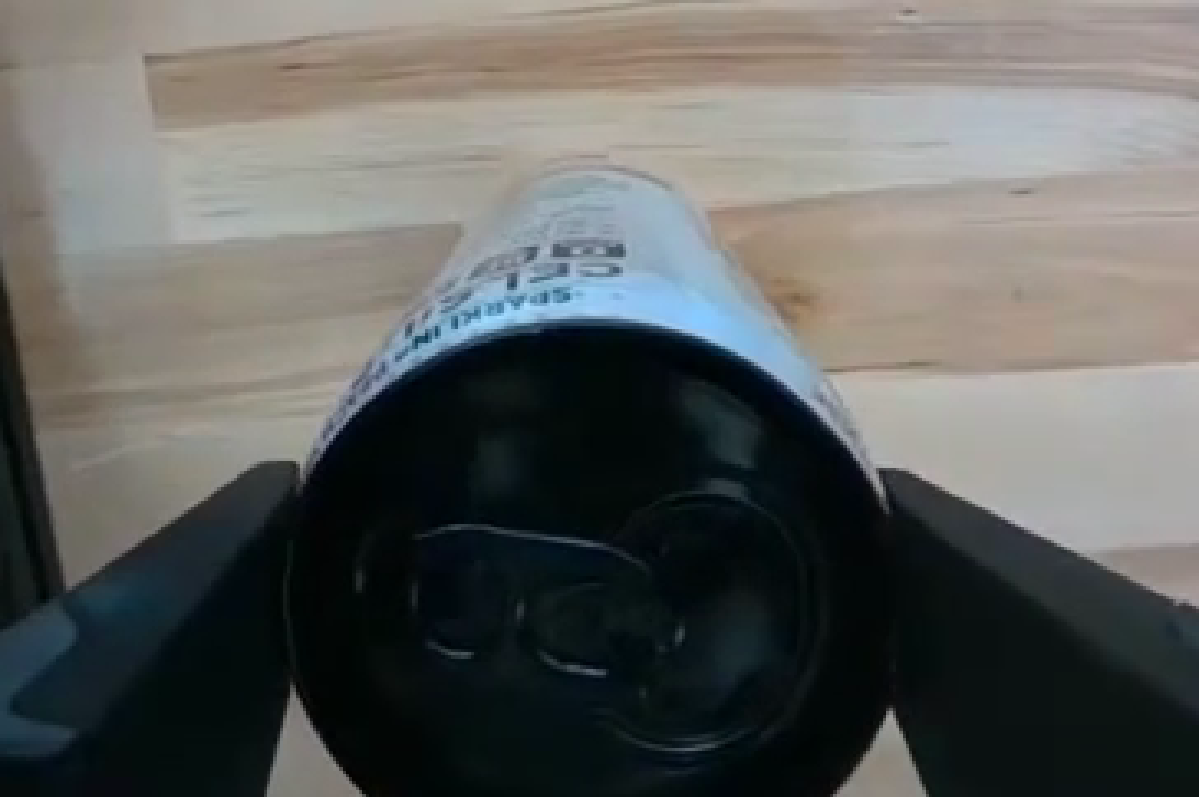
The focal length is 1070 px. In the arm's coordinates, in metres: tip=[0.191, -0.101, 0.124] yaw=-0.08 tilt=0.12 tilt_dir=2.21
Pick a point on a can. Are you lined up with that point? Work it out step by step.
Can: at (587, 597)
Spot straight below the gripper: (582, 511)
Gap right in the image: about 0.000 m
Gap up in the image: about 0.000 m
Image right, in the arm's axes = (cos(yaw), sin(yaw)) = (cos(-0.08), sin(-0.08)) = (0.997, -0.080)
Image up, in the arm's axes = (-sin(yaw), cos(yaw)) = (0.080, 0.997)
Move = gap right * image right + gap up * image up = 0.000 * (0.997, -0.080) + 0.000 * (0.080, 0.997) = (0.000, 0.000) m
New position = tip + move = (0.191, -0.101) + (0.000, 0.000) = (0.191, -0.101) m
Length of the move = sqrt(0.000^2 + 0.000^2) = 0.000 m
Lined up (within 0.02 m)? 0.000 < 0.02, so yes
